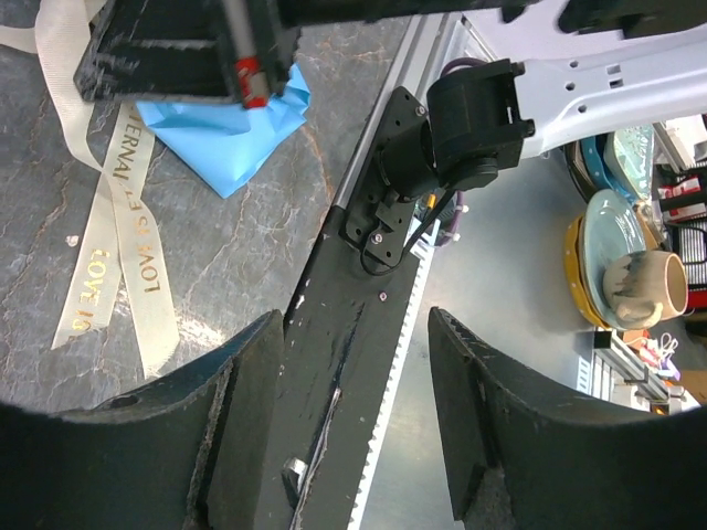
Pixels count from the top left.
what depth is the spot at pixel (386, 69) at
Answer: Its depth is about 0.476 m.
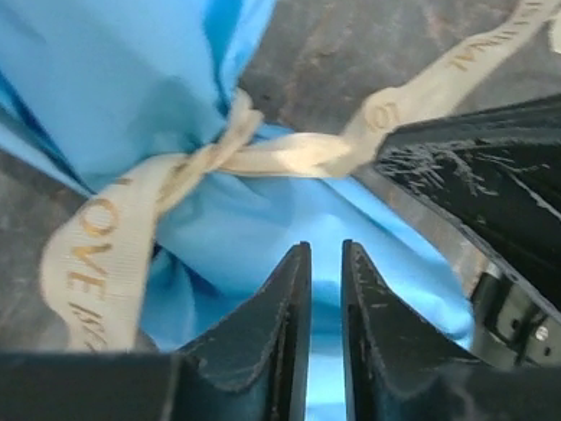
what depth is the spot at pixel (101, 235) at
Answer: Its depth is about 0.145 m.
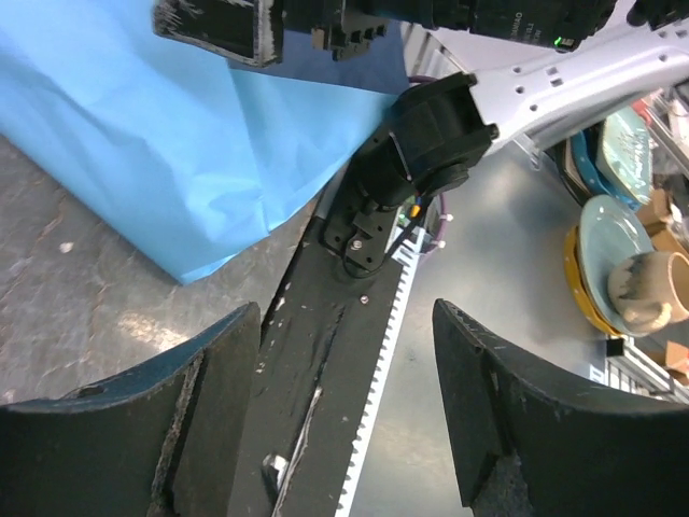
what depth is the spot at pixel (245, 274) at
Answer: Its depth is about 0.358 m.
